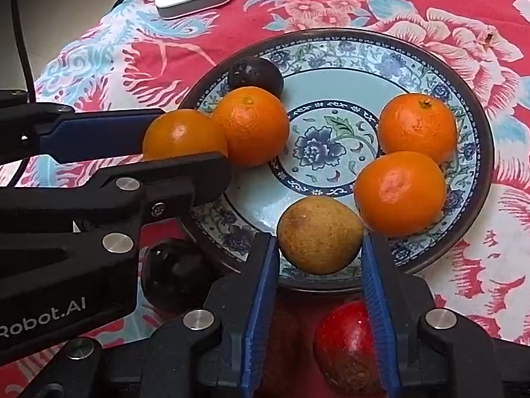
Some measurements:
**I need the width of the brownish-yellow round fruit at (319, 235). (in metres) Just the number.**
0.025

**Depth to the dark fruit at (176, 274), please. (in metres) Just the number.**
0.130

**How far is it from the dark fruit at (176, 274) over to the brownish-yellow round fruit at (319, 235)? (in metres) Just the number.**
0.058

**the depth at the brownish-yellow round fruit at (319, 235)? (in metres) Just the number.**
0.113

